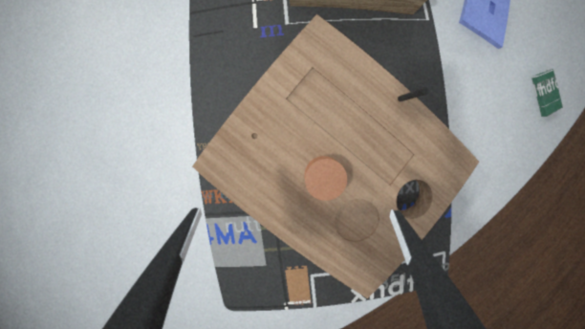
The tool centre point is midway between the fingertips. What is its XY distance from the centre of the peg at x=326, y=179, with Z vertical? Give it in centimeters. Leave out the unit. 2.2
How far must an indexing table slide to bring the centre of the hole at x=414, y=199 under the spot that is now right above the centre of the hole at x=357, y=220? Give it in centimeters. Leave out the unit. 5.4
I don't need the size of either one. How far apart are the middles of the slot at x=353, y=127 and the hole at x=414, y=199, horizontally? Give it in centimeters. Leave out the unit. 8.5
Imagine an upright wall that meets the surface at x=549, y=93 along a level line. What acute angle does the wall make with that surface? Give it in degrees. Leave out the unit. 90
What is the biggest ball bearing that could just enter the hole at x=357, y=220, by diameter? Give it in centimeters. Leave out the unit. 3.9
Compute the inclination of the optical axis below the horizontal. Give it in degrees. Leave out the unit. 83
